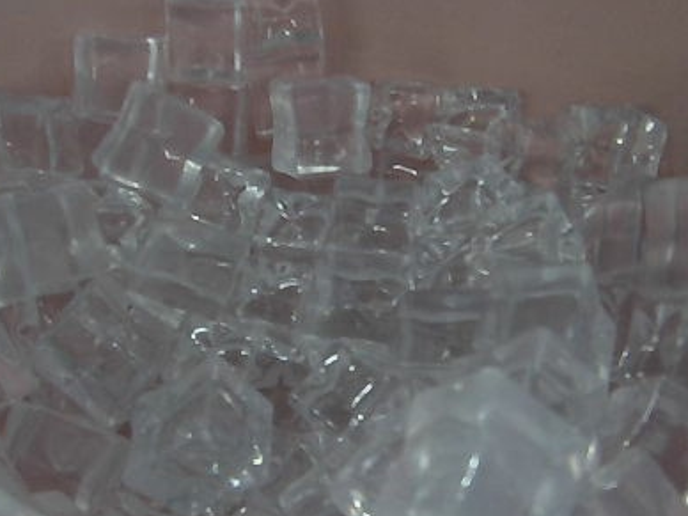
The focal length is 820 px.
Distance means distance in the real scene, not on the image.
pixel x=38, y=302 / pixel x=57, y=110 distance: 5.0 cm.
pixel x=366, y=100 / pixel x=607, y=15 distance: 6.0 cm.
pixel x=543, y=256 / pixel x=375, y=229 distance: 3.8 cm.
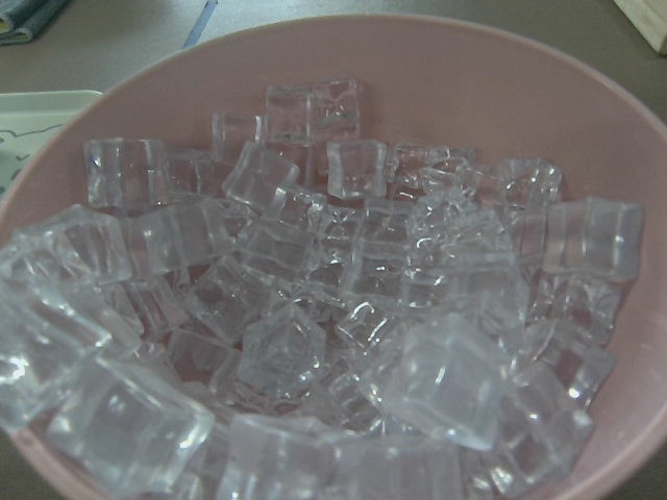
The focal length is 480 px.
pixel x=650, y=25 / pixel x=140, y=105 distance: 36.2 cm.
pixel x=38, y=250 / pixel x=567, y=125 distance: 18.0 cm.
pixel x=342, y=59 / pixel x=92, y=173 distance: 11.3 cm.
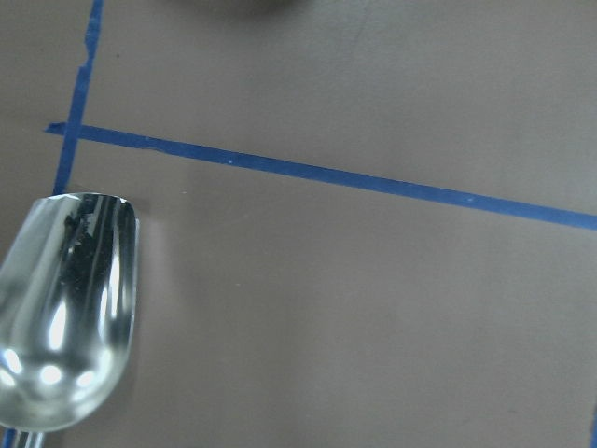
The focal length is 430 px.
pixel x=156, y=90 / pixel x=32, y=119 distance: 9.1 cm.
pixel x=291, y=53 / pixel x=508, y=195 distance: 18.4 cm.
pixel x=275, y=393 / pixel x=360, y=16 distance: 27.4 cm.
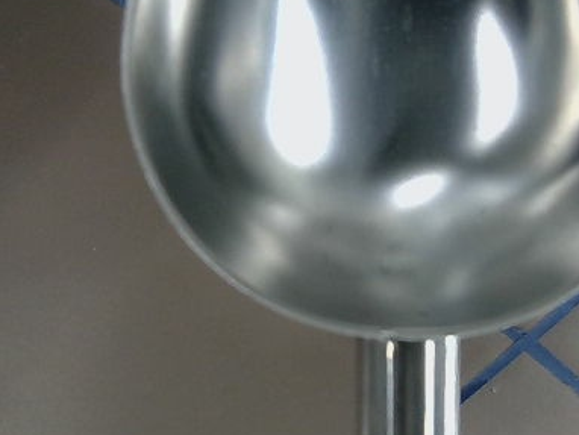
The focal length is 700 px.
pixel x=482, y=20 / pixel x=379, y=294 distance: 5.6 cm.
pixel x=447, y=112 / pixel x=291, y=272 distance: 4.1 cm.
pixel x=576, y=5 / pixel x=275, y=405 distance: 32.2 cm.
